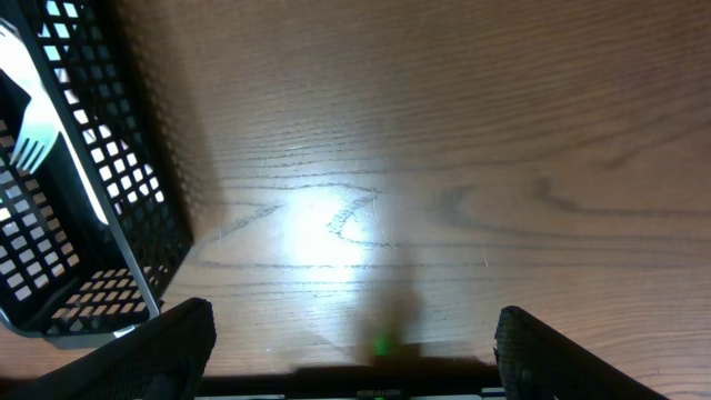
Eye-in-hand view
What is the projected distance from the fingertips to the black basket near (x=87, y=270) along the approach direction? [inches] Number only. 7.8
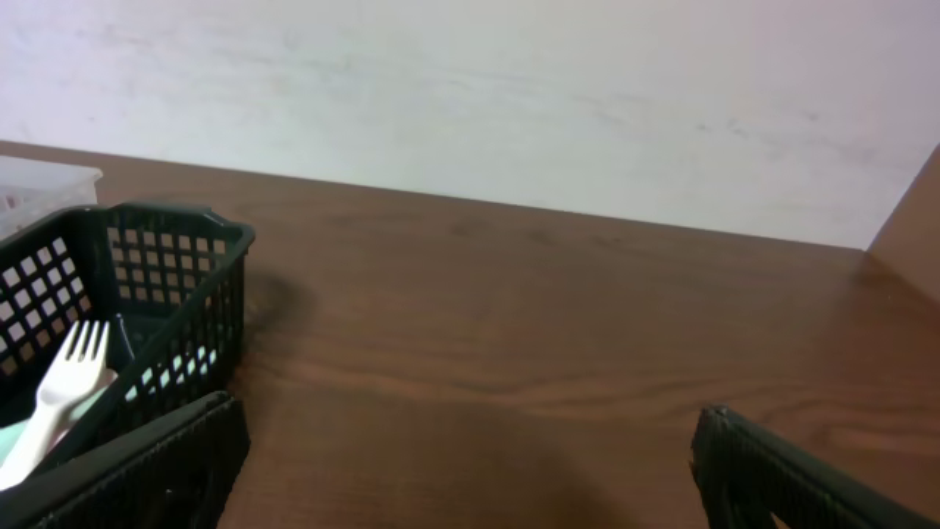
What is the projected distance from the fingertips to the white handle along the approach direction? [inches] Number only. 3.9
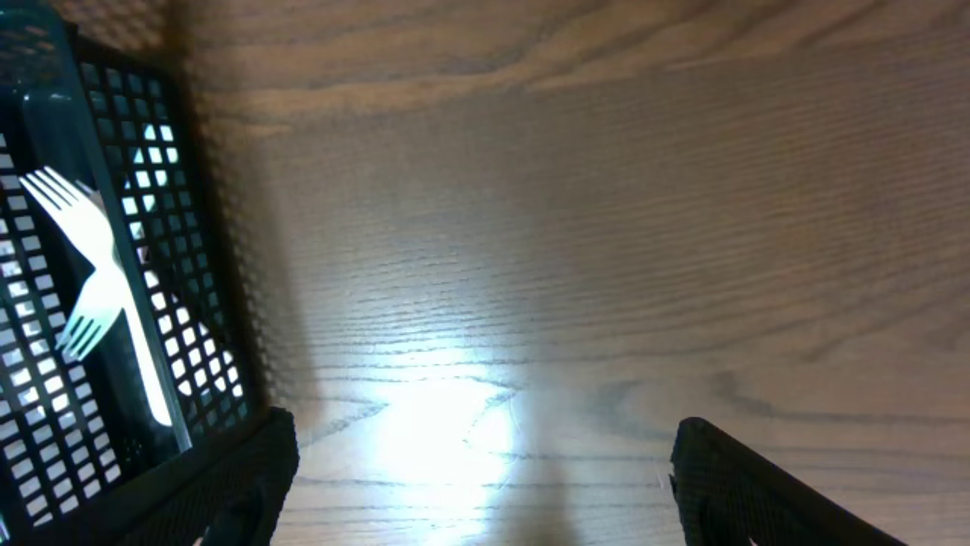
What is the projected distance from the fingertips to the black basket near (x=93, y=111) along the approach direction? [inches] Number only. 6.0
